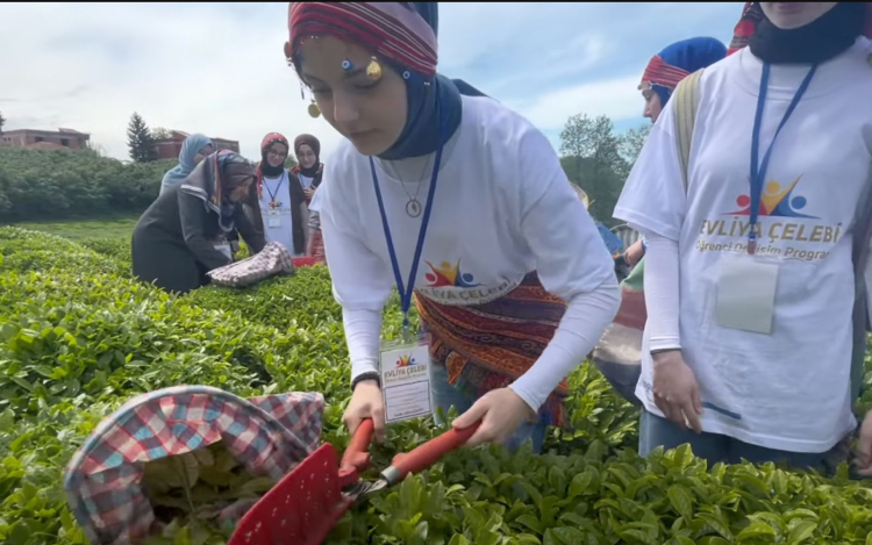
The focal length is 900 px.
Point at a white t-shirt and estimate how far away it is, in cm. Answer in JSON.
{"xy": [466, 231], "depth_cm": 145.5}
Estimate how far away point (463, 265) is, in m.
1.512
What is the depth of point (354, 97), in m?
1.253
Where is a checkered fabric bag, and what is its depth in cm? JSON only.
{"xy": [255, 267], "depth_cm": 369.3}
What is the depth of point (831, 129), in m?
1.377
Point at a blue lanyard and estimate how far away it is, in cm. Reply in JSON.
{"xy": [421, 234], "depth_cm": 147.5}
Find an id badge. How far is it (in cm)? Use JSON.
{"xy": [406, 379], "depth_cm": 145.7}
